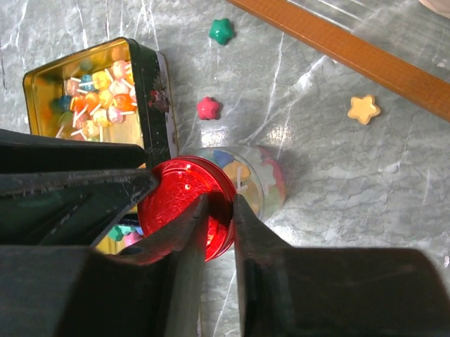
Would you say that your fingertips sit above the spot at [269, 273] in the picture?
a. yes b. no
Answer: a.
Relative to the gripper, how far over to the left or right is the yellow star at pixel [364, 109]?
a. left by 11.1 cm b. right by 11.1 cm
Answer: b.
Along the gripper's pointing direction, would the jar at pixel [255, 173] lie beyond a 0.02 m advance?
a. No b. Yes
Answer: b.
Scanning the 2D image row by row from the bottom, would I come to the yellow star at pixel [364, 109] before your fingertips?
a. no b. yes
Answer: a.
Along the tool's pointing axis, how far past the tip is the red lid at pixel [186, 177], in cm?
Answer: 1.4 cm.
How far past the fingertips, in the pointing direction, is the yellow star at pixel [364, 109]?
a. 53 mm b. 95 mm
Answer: b.
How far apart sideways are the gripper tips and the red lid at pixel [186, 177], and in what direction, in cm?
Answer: Left by 1.9 cm.
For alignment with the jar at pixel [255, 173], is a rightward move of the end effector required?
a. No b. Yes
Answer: b.
